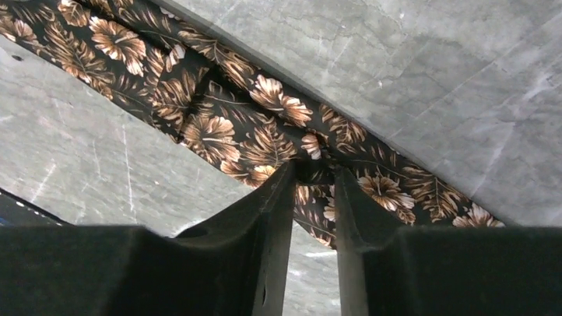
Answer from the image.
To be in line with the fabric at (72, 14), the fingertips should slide 0.100 meters to the left.
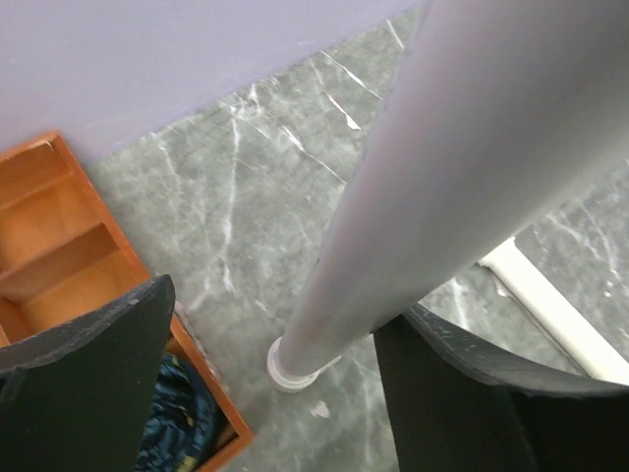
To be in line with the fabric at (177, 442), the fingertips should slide 0.049 meters to the left.
